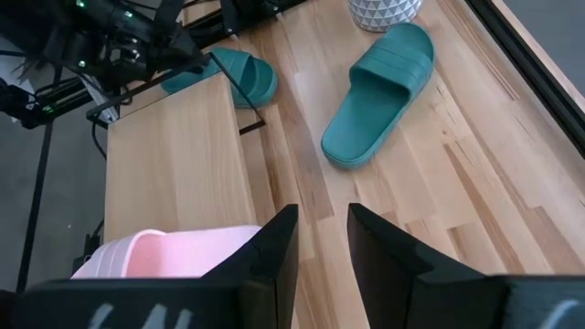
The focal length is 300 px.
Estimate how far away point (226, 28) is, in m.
0.643
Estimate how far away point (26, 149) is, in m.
2.230
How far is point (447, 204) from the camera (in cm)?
40.3
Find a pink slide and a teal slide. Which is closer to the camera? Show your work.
Pink slide: at (153, 254), depth: about 29.3 cm
Teal slide: at (390, 72), depth: about 43.6 cm
Depths: 29.3 < 43.6
Closer: pink slide
